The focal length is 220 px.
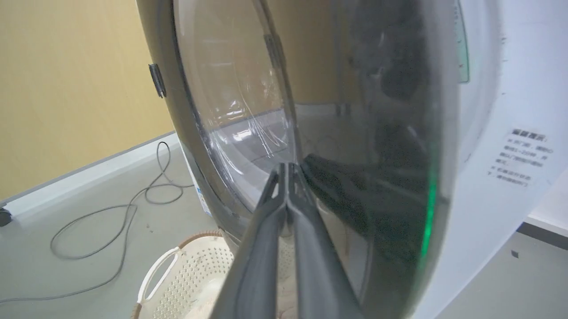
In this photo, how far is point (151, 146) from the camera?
1.072m

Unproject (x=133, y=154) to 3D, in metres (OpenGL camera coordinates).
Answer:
(-0.709, 0.018, -1.016)

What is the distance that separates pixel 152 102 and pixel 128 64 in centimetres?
18.2

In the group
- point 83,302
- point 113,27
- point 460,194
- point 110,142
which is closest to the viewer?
point 460,194

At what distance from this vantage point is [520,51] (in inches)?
5.36

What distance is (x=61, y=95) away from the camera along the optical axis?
2.422ft

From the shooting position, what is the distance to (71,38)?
27.69 inches

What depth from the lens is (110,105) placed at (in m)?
0.873

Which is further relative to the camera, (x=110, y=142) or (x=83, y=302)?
(x=110, y=142)

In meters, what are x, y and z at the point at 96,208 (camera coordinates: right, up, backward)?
(-0.703, -0.187, -0.796)

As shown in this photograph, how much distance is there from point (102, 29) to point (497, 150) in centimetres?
113.1

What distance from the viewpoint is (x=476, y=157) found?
18.3 cm

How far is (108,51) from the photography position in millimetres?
802

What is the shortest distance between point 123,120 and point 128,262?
61.5 centimetres

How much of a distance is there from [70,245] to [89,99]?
1.749 ft

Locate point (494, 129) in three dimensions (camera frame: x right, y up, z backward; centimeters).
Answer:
(16.9, 2.3, -16.6)

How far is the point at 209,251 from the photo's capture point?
51.1 cm

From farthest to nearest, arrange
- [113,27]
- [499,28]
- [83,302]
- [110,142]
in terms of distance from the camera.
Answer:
1. [110,142]
2. [113,27]
3. [83,302]
4. [499,28]

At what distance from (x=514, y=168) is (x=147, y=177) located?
3.608 ft

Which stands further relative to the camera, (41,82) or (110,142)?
(110,142)

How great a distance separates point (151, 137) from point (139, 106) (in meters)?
0.158

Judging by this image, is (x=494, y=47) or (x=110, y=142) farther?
(x=110, y=142)

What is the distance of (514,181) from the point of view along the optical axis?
0.173 m
